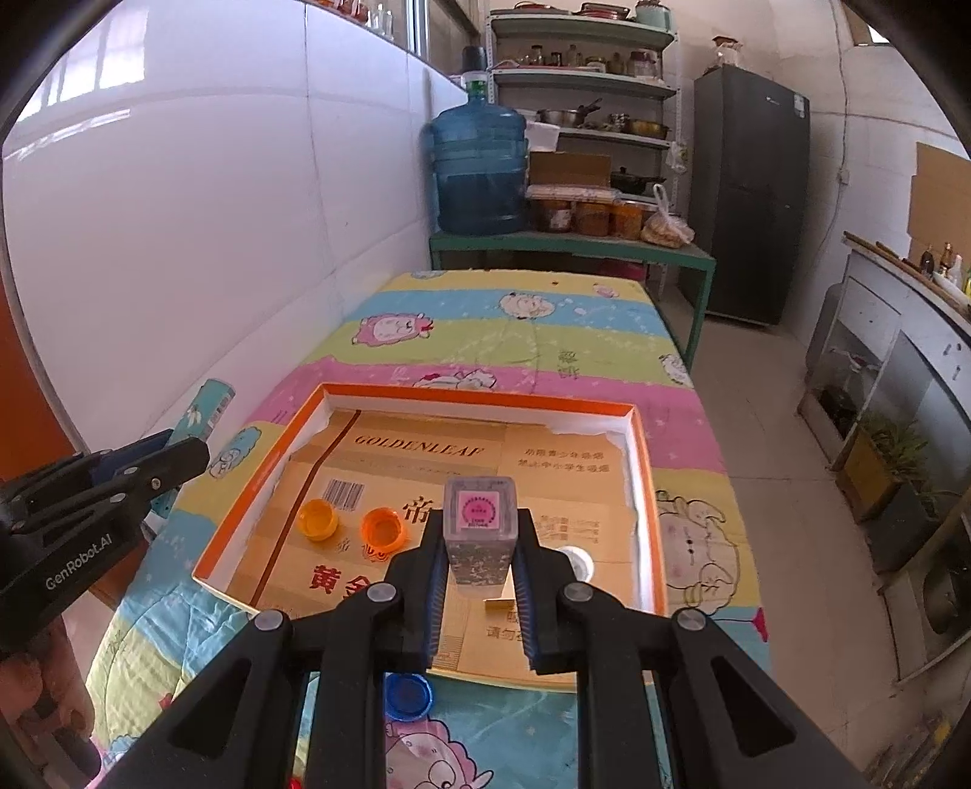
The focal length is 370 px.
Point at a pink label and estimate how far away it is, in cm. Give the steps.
Location: (477, 505)
Endpoints: (458, 509), (498, 510)
Apparent size = sqrt((498 - 458)^2 + (510 - 509)^2) = 40 px
Real size ≈ 1.1 cm
Depth = focal length * real size / apparent size = 370 * 1.1 / 40 = 10.2 cm
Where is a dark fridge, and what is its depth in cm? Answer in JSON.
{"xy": [750, 162], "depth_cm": 112.4}
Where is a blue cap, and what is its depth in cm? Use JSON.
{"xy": [406, 691], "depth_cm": 16.5}
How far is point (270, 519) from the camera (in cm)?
25.5
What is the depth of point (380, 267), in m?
0.684
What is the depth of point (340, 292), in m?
0.556
